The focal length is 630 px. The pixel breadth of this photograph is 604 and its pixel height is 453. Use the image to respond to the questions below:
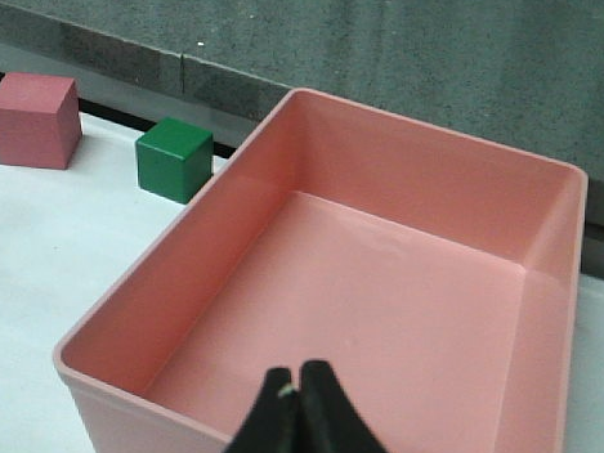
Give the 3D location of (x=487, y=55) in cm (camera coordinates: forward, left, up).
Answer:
(63.7, -18.3, 16.9)

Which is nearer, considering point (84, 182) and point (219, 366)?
point (219, 366)

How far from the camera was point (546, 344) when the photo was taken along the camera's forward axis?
0.387 metres

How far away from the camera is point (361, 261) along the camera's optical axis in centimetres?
51.8

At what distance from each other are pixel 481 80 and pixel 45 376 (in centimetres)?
44.5

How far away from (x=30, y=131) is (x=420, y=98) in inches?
13.24

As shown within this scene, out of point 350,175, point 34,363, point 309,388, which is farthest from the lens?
point 350,175

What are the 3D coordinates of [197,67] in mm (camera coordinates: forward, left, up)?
(557, 91, 139)

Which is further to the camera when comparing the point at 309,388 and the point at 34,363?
the point at 34,363

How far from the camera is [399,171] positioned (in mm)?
530

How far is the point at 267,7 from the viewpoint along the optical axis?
2.160 feet

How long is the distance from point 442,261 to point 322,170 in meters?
0.129

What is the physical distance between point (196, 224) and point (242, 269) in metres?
0.096

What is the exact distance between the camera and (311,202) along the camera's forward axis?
0.568 meters

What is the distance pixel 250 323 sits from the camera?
17.85 inches

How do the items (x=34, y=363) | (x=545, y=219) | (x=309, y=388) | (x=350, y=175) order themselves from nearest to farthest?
1. (x=309, y=388)
2. (x=34, y=363)
3. (x=545, y=219)
4. (x=350, y=175)

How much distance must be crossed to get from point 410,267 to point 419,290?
0.086 ft

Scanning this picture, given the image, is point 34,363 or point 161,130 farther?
point 161,130

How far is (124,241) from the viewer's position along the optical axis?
51.3 cm

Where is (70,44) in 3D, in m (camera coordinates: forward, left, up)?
(0.592, 0.215, 0.168)

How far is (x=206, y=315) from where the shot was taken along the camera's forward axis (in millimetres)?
453

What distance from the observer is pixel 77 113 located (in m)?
0.594

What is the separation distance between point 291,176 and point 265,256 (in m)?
0.088
